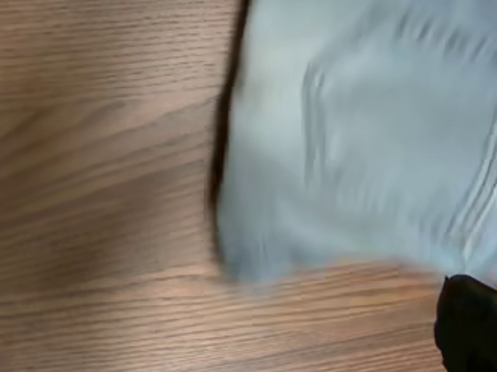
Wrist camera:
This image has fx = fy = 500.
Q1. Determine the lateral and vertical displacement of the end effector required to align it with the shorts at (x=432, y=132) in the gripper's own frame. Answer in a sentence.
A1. You'd move 15.9 cm right and 8.9 cm down.

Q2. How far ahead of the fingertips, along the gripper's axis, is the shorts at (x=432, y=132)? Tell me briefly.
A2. Approximately 23.6 cm.

